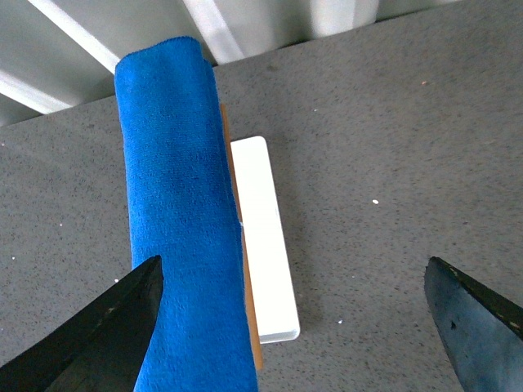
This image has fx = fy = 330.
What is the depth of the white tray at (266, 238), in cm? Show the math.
Physical span ≈ 24.8 cm
Edges: (249, 137), (281, 341)
Span in pixels = sqrt((281 - 249)^2 + (341 - 137)^2) = 206 px
Distance = focal length * physical span / span in pixels = 330 * 24.8 / 206 = 39.7 cm
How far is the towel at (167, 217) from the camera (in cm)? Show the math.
Physical span ≈ 8.5 cm
Edges: (129, 220), (237, 213)
Span in pixels = sqrt((237 - 129)^2 + (220 - 213)^2) = 108 px
Distance = focal length * physical span / span in pixels = 330 * 8.5 / 108 = 26.0 cm
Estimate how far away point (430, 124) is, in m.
0.389
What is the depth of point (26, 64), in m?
0.411
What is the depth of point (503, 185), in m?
0.357
